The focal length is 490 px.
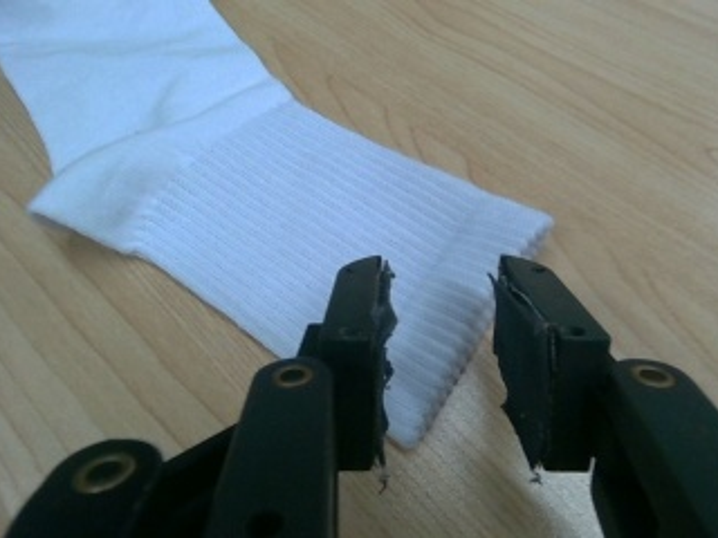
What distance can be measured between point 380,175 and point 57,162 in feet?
0.373

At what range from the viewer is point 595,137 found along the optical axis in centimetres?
15.0

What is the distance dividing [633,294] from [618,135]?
0.184 feet

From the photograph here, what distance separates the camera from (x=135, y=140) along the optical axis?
16.4cm

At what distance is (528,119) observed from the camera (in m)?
0.157

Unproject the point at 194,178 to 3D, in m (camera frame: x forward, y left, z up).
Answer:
(0.159, 0.052, 0.029)

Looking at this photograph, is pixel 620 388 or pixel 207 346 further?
pixel 207 346

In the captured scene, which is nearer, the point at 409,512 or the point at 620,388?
the point at 620,388

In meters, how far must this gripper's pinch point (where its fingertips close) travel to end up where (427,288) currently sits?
0.010

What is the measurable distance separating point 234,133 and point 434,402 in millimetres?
110

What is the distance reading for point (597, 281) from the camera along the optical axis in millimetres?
128

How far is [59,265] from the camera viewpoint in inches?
6.16

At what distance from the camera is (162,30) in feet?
0.664

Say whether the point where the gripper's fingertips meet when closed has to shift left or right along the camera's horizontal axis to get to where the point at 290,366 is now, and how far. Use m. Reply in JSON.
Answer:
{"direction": "left", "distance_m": 0.028}

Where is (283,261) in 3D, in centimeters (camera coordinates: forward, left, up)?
(14.4, 2.1, 0.2)

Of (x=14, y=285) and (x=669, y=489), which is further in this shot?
(x=14, y=285)

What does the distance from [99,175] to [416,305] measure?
0.110m

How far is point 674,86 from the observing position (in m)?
0.155

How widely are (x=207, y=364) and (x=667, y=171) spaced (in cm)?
14.5

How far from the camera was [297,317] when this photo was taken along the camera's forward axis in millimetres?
136

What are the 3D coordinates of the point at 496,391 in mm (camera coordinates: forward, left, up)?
(119, -34, -30)

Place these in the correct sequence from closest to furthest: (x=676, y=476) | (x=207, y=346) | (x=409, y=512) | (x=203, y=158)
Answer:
(x=676, y=476), (x=409, y=512), (x=207, y=346), (x=203, y=158)

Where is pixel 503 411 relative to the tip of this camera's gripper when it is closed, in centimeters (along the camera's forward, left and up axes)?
(0.3, -1.7, -2.8)

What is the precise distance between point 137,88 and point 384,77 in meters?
0.091

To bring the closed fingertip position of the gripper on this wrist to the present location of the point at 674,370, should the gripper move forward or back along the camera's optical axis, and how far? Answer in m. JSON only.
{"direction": "back", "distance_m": 0.045}

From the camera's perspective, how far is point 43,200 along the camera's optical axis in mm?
154

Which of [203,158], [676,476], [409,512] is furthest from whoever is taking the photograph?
[203,158]
